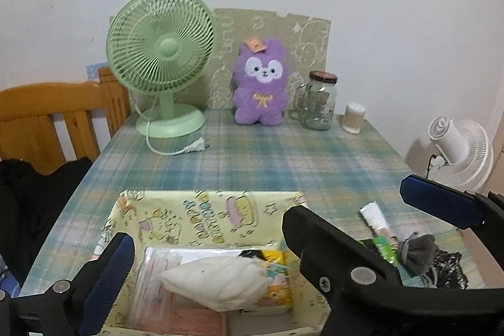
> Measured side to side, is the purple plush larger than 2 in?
yes
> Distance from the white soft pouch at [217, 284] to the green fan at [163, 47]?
approximately 15.3 in
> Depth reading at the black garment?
approximately 23.8 in
